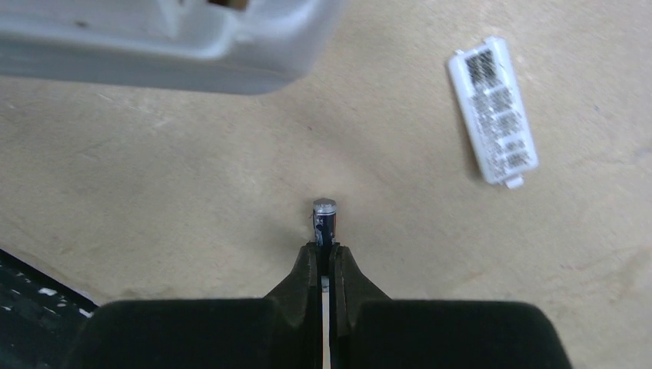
* **range to the gripped battery (cm):** 13.9
* **the point at (221,226) depth from viewpoint (cm):** 15.1
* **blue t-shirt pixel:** Not in frame.
* **the white labelled cover z-depth (cm):** 13.6
* **the point at (475,41) camera range (cm):** 13.2
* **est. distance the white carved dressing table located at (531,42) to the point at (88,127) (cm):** Not in frame.
